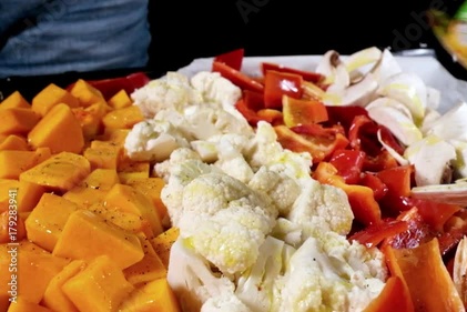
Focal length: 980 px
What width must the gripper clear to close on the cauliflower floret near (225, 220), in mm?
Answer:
about 42 mm
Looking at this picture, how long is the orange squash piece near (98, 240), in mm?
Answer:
about 34 mm
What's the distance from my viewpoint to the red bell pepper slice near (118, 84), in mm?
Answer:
about 567 mm
